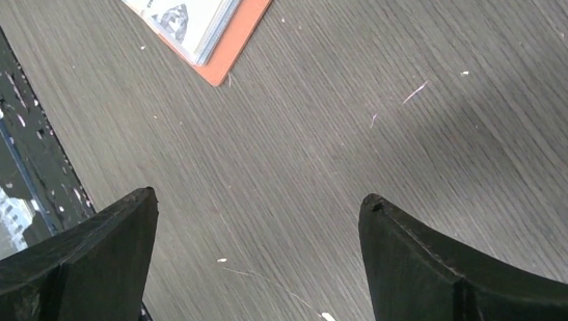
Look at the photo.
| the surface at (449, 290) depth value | 8.1 cm |
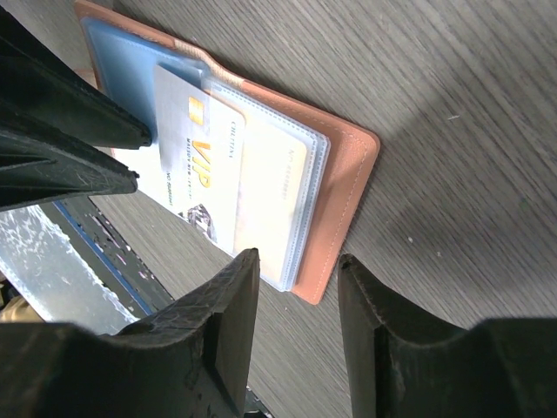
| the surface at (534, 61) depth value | 9.2 cm |
